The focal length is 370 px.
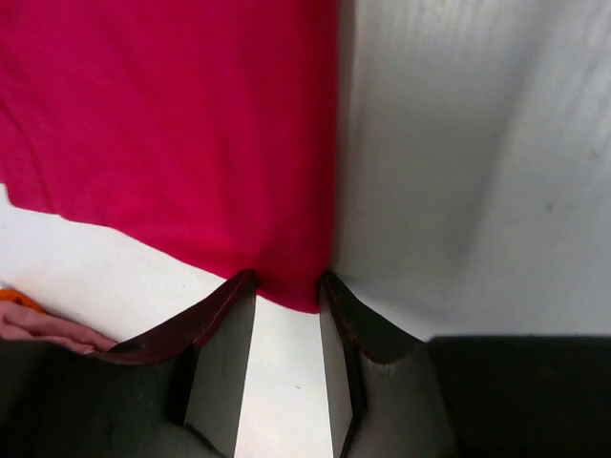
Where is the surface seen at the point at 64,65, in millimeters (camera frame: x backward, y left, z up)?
(-139, 90, 64)

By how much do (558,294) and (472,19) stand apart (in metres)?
0.078

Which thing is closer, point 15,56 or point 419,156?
point 419,156

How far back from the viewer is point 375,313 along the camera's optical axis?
0.319 ft

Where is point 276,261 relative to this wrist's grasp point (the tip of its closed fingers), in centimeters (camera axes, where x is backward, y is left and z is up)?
(0.1, 0.4, 0.6)

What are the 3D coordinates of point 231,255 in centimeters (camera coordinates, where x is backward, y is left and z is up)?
(-15.9, 3.0, -0.9)

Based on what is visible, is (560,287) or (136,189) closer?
(560,287)

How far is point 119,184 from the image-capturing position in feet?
0.548

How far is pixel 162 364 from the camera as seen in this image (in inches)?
2.09

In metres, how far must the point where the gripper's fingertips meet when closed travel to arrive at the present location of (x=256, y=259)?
0.015

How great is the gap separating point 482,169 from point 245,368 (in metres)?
0.103

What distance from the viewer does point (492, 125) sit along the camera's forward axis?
9.0cm

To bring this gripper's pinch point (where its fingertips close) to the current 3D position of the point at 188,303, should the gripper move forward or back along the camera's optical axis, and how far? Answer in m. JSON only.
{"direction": "forward", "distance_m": 0.067}

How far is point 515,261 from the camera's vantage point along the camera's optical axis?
0.352 ft

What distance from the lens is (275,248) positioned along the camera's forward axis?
14.4 centimetres

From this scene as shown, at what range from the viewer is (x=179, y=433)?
0.221 ft

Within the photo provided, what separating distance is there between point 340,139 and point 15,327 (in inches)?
14.87

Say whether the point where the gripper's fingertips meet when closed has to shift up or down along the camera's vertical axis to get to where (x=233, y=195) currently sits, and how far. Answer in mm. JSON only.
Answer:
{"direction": "up", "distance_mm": 32}

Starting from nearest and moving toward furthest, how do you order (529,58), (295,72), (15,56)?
(529,58)
(295,72)
(15,56)

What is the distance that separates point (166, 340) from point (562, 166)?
3.89 inches

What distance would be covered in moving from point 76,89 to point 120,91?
0.024 metres

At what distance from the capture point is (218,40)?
105 mm

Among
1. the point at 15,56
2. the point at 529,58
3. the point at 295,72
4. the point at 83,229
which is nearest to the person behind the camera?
the point at 529,58

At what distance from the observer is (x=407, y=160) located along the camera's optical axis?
106mm

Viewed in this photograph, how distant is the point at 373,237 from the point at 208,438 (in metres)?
0.077

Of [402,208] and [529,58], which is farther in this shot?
[402,208]

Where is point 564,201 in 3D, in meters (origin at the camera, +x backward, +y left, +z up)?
(-0.092, -0.066, 0.008)
